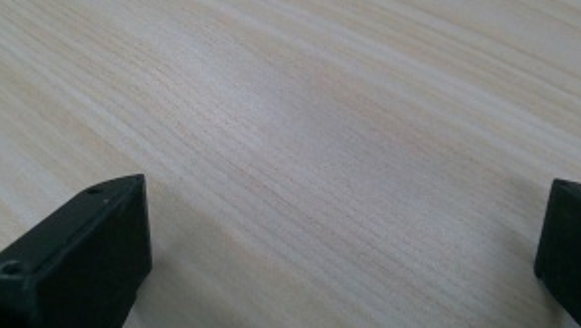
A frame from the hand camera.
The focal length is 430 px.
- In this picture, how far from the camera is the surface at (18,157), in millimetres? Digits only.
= 115
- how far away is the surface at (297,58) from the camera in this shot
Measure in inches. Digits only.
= 5.1
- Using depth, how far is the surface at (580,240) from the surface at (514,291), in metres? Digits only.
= 0.029
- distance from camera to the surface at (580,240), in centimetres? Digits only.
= 7.4
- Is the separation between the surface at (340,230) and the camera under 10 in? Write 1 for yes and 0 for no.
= 1
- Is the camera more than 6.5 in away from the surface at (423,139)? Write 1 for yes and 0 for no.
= 0
